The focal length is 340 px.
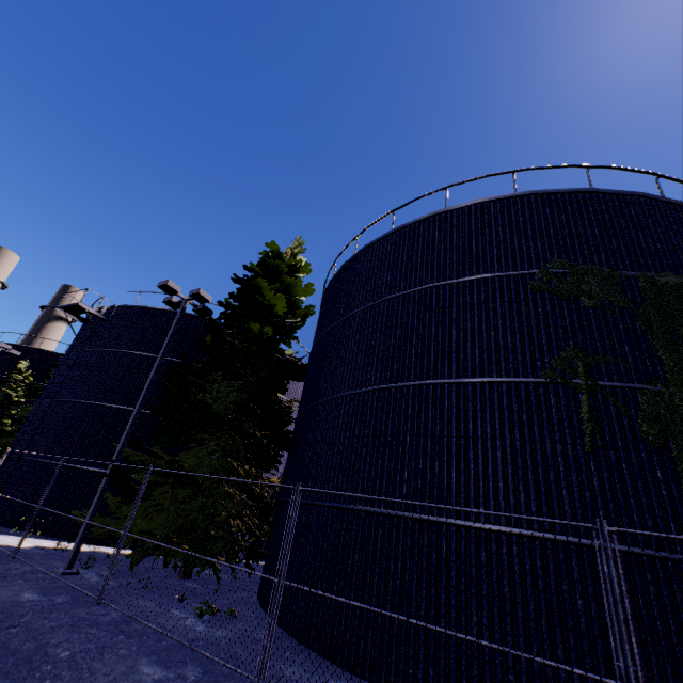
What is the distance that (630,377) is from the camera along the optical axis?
24.0 feet

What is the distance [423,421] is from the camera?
8.31 meters

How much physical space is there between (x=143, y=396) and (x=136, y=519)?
4.13 meters

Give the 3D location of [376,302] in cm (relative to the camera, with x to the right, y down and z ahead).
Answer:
(115, -129, 1133)

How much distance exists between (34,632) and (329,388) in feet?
27.1

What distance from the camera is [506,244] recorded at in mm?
9727

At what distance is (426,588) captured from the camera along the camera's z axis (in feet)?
21.9

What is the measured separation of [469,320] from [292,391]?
53.6ft

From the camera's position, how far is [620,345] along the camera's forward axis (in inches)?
302

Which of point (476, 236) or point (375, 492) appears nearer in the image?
point (375, 492)

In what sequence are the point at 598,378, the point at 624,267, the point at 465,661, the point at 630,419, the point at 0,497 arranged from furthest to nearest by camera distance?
1. the point at 0,497
2. the point at 624,267
3. the point at 598,378
4. the point at 630,419
5. the point at 465,661

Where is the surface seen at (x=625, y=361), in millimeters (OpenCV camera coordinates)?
(6230, 432, 7480)

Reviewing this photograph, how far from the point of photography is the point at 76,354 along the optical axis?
2045cm

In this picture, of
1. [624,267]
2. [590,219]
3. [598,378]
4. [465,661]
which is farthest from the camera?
[590,219]

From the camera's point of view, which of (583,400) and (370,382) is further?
(370,382)

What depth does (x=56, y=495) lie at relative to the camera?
1593 centimetres

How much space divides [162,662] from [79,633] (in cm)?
193

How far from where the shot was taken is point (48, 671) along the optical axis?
539cm

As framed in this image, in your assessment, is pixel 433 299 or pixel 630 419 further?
pixel 433 299

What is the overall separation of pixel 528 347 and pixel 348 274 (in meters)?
7.61

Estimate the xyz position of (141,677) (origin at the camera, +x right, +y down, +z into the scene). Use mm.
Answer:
(-3145, 5275, 5367)

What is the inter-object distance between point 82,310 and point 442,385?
835 inches

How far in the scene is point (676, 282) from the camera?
7.71 meters
